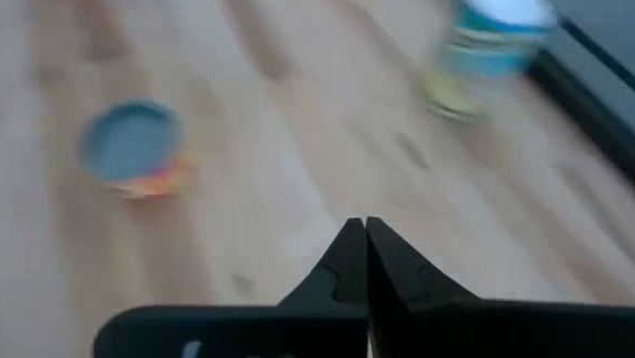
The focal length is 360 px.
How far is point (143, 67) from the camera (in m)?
0.316
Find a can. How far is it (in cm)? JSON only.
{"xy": [136, 159], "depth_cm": 23.9}
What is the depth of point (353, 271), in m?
0.071
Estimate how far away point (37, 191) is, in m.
0.255
